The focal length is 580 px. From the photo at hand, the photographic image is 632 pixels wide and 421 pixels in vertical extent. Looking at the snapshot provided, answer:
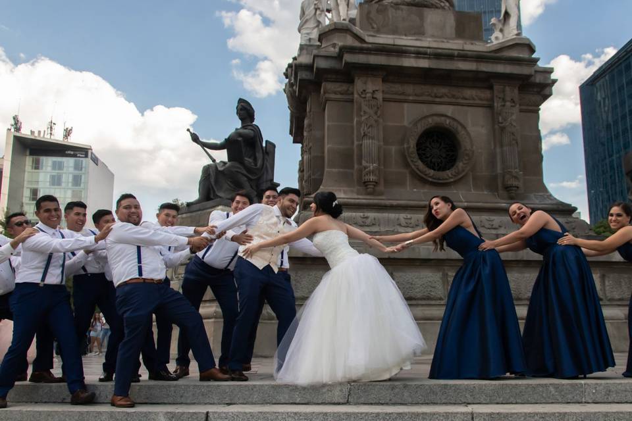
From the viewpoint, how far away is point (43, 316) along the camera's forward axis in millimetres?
6000

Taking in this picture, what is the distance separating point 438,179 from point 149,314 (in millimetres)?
9067

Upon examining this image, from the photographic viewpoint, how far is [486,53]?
13766 mm

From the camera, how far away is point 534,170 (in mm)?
14062

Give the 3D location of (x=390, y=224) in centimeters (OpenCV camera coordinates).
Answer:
(159, 30, 1243)

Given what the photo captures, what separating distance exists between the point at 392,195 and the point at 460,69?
11.1 ft

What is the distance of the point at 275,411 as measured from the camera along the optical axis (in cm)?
520

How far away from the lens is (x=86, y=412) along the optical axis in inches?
212

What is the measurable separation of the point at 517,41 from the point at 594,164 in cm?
7336

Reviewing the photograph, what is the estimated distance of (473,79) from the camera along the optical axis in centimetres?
1392

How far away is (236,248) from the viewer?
7281mm

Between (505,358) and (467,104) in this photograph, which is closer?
(505,358)

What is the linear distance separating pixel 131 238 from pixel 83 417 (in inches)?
68.1

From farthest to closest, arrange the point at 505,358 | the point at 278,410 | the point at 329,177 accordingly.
the point at 329,177
the point at 505,358
the point at 278,410

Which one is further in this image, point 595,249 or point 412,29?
point 412,29

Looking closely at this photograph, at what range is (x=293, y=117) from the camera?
55.3 feet

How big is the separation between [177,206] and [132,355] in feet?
10.5

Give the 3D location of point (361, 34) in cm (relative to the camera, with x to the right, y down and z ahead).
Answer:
(109, -419, 1389)

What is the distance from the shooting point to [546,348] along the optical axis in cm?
644

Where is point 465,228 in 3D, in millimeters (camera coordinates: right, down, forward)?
(1749, 212, 6852)

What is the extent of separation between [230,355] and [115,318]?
4.63 ft

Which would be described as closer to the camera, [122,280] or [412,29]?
[122,280]

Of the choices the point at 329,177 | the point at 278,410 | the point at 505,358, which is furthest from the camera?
the point at 329,177
